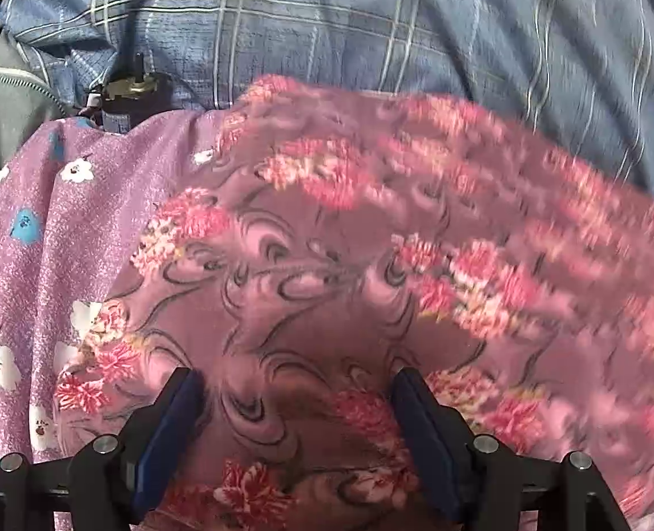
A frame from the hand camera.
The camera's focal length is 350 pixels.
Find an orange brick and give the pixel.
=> Not in view
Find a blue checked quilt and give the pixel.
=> column 371, row 1
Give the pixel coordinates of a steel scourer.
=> Can't see any steel scourer
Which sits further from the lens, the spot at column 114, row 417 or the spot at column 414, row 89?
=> The spot at column 414, row 89
